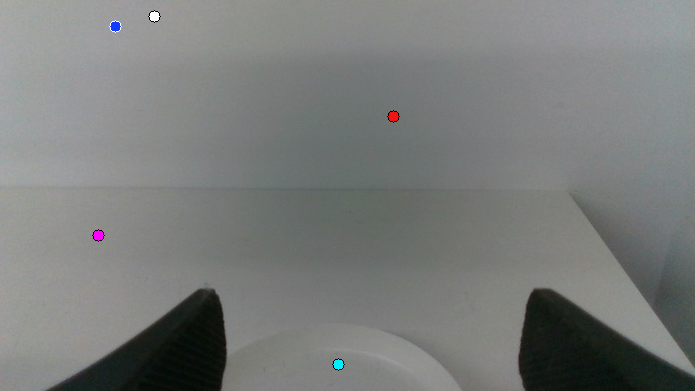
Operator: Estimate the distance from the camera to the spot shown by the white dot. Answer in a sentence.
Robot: It's 59.4cm away.
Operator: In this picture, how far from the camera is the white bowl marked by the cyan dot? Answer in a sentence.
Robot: It's roughly 36.2cm from the lens.
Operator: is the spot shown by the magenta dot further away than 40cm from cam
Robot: Yes
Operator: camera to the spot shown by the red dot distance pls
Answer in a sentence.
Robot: Its depth is about 61.6cm.
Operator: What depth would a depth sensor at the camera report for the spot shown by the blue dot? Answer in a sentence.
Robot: I'd estimate 60.4cm.
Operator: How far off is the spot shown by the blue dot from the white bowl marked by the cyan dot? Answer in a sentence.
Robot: It comes to 49.3cm.
